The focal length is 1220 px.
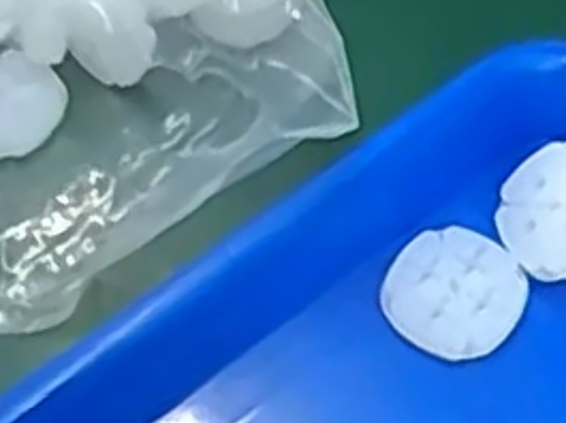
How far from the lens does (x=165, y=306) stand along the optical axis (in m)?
0.309

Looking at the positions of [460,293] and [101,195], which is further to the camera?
[101,195]

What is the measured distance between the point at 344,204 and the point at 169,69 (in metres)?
0.084

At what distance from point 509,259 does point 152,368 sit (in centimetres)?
9.9

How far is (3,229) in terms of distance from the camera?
0.354 meters

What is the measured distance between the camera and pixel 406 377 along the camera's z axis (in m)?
0.319

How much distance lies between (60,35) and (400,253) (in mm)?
125

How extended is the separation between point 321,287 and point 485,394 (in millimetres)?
51

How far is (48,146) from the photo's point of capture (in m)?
0.370

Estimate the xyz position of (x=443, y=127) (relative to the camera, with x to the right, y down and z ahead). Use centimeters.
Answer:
(4.4, -2.3, 33.2)

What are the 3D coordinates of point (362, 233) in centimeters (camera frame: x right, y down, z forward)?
(2.1, 0.6, 32.9)

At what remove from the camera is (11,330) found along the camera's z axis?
343 millimetres

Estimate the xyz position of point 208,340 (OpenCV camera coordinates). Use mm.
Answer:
(-20, 34, 319)

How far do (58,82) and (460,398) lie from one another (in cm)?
15.7

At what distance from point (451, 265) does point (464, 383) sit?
3.2cm

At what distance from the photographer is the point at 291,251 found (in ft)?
1.051

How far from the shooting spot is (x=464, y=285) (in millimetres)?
323

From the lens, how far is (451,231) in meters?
0.331

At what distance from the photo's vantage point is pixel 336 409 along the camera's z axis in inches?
12.53

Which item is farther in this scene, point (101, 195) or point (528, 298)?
point (101, 195)
